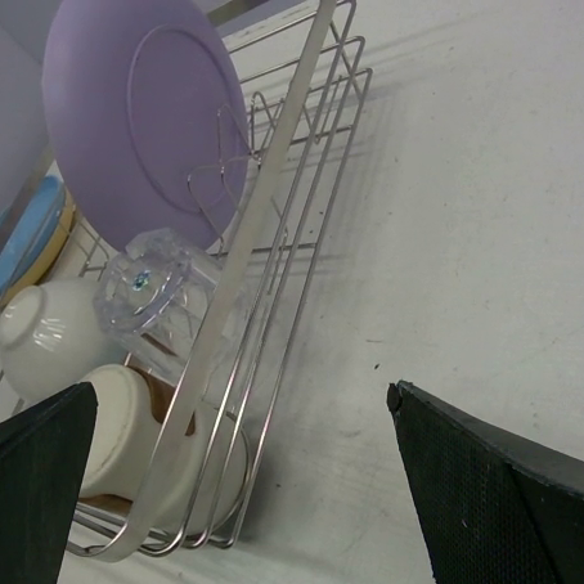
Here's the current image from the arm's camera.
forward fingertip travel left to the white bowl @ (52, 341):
14.1 cm.
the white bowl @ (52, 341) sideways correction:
Left: 14.0 cm.
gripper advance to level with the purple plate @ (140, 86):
22.1 cm.
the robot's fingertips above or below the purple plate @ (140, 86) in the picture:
Below.
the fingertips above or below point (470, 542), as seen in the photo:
Above.
